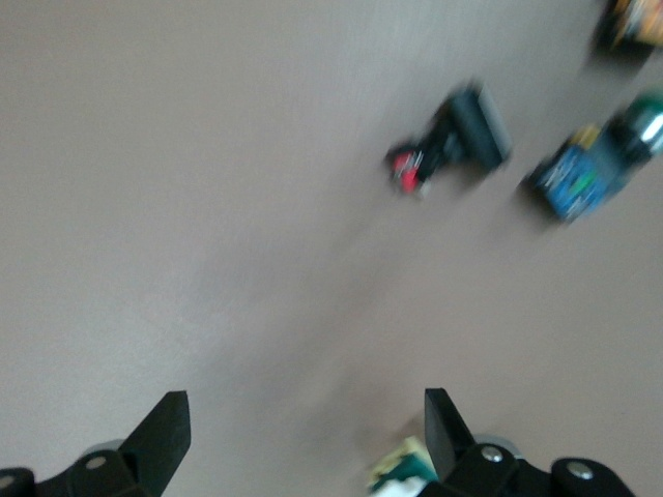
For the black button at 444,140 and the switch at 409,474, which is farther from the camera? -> the switch
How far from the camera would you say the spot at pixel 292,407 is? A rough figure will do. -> 291 mm
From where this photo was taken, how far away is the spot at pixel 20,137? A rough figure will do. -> 257 mm
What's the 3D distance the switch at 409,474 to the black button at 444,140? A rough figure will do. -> 223 mm
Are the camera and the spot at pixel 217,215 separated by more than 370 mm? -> no
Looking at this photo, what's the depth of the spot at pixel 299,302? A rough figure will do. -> 275 mm
